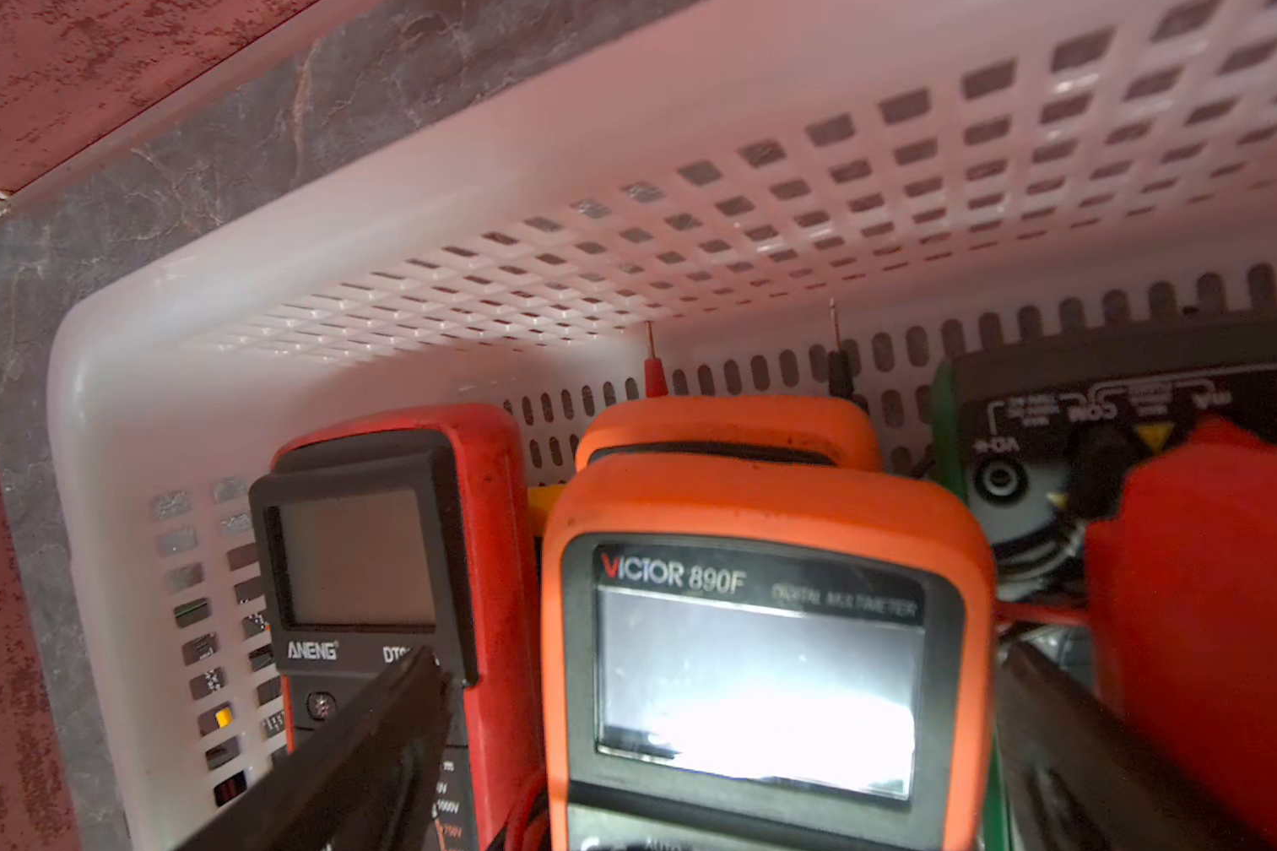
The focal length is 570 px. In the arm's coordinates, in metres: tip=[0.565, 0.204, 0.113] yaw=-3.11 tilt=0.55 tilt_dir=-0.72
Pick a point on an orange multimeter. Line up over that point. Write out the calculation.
Orange multimeter: at (767, 650)
Where the gripper would land: (713, 682)
Error right in the picture: about 0.009 m
Error up in the picture: about 0.008 m
Picture right, in the arm's axes = (cos(yaw), sin(yaw)) = (cos(-3.11), sin(-3.11)) = (-1.000, -0.032)
Picture up, in the arm's axes = (-sin(yaw), cos(yaw)) = (0.032, -1.000)
Move = error right * picture right + error up * picture up = 0.009 * (-1.000, -0.032) + 0.008 * (0.032, -1.000) = (-0.009, -0.008) m
Goal = tip + move = (0.565, 0.204) + (-0.009, -0.008) = (0.556, 0.196) m
Length of the move = sqrt((-0.009)^2 + (-0.008)^2) = 0.012 m
Lined up before moving (within 0.02 m)? 0.012 < 0.02, so yes
